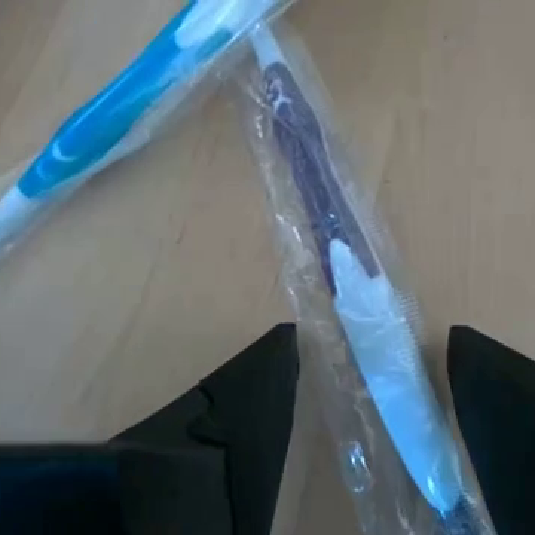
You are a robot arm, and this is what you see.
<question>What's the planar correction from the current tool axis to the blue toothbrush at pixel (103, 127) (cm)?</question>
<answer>left: 6.1 centimetres; up: 4.7 centimetres</answer>
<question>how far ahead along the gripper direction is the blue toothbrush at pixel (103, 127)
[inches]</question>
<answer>0.5 inches</answer>
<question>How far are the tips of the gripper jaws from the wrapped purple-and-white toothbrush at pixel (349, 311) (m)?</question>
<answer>0.011 metres</answer>
